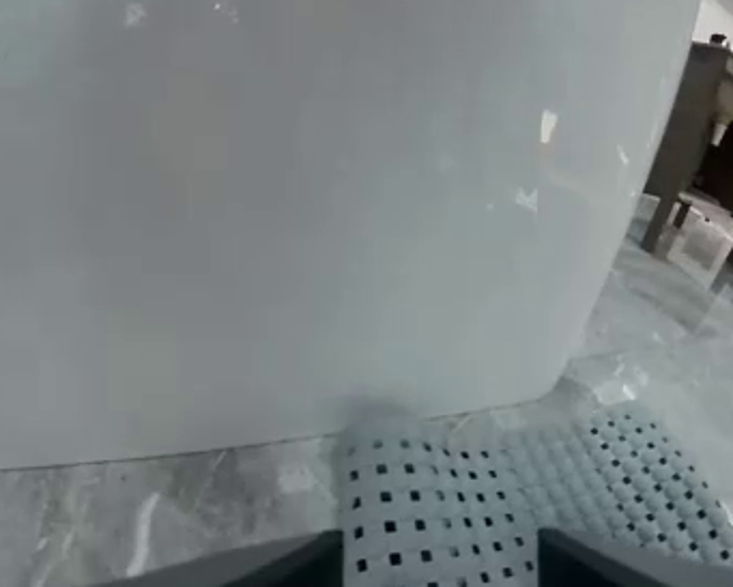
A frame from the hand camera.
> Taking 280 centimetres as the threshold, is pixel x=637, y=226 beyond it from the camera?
no
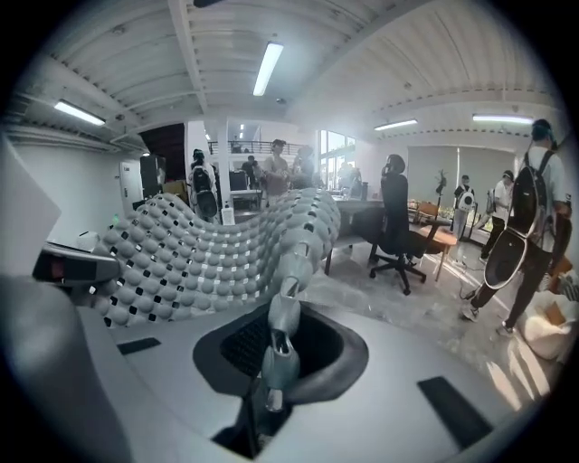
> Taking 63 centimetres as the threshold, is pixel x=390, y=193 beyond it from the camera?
yes
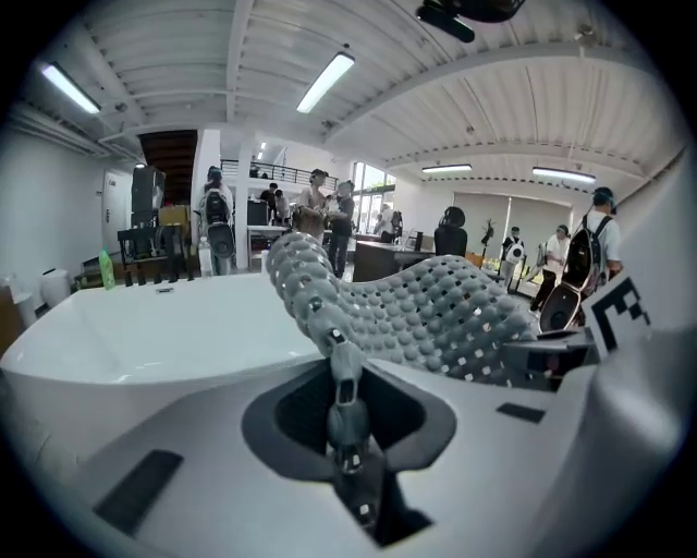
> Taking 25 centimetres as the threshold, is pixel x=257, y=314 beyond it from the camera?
yes
